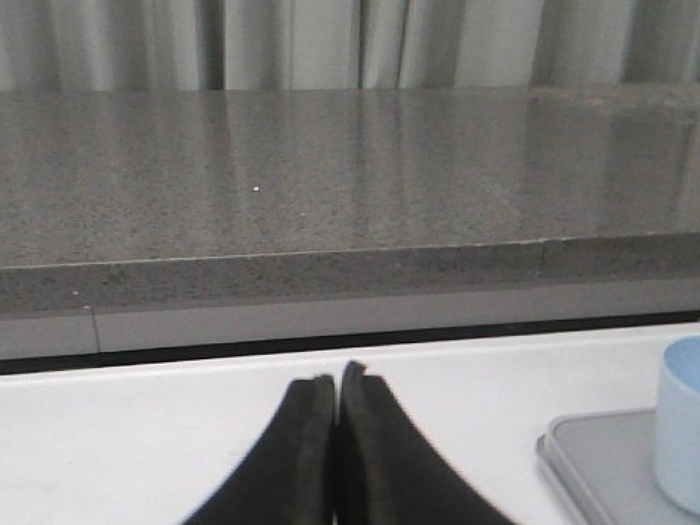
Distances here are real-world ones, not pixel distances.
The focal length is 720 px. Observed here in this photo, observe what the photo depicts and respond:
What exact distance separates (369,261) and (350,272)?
1.8cm

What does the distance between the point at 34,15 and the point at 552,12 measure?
0.807 metres

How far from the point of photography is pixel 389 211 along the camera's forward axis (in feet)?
2.149

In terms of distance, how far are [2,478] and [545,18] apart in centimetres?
104.0

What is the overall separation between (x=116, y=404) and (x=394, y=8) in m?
0.795

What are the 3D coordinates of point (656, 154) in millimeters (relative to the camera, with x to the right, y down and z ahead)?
(351, -124, 836)

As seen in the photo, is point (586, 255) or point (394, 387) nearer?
point (394, 387)

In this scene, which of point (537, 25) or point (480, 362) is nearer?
point (480, 362)

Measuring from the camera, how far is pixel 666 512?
40.9cm

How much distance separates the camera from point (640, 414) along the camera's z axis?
487 millimetres

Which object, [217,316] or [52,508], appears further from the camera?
[217,316]

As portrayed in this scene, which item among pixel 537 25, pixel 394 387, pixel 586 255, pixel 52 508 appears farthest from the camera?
pixel 537 25

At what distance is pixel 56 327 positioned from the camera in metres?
0.581

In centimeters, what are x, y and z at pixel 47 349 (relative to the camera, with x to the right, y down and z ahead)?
(-24.8, 7.2, 58.9)

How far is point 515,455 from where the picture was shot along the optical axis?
505 millimetres

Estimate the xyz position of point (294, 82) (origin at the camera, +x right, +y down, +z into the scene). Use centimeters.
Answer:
(-8.9, -28.8, 114.9)

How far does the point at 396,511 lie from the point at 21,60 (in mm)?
1152

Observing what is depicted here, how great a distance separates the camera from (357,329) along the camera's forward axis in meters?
0.628

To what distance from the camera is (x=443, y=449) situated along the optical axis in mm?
510

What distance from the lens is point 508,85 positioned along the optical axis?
1.215 meters

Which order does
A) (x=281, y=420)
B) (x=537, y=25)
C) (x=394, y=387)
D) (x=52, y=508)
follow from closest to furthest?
(x=281, y=420)
(x=52, y=508)
(x=394, y=387)
(x=537, y=25)

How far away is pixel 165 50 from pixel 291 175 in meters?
0.488

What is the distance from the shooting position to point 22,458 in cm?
49.2
